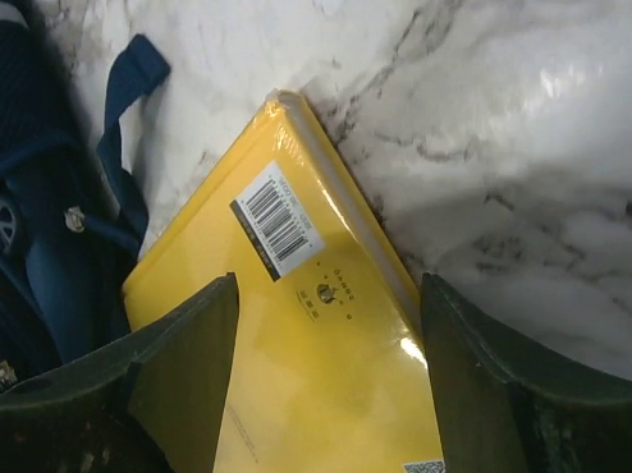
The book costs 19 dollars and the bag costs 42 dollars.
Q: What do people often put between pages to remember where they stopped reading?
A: A bookmark
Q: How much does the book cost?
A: The book costs 19 dollars.
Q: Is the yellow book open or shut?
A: The yellow book is shut.
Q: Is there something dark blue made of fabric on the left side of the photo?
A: Yes, there is.
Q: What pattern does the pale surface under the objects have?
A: It has dark, marble-like veins running across it.
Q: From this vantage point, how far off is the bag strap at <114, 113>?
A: 0.225 m.
